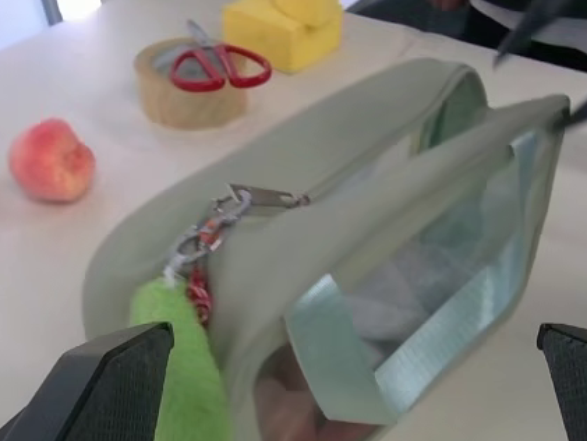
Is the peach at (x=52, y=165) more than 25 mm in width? yes
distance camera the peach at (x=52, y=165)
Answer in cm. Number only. 40.1
